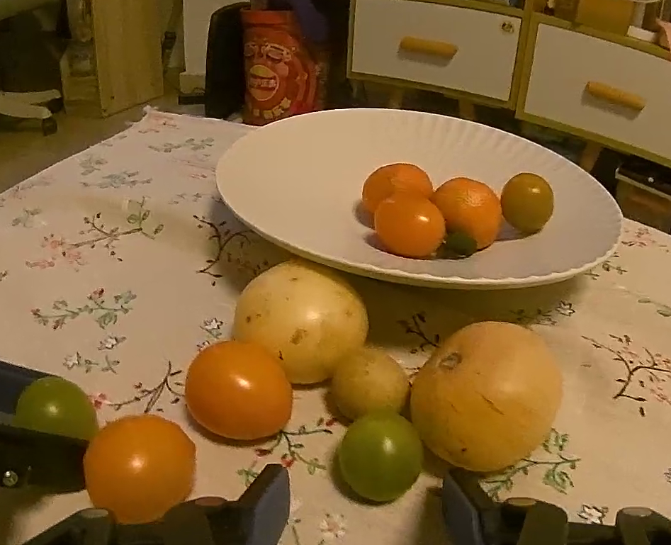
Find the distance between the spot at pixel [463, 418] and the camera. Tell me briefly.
5.8in or so.
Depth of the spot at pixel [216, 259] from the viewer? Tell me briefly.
Approximately 10.4in.
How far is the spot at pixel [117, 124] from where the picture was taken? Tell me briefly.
Estimated at 61.8in.
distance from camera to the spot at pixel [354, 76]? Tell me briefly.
Maybe 45.7in.
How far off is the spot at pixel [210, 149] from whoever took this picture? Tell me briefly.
15.7in.
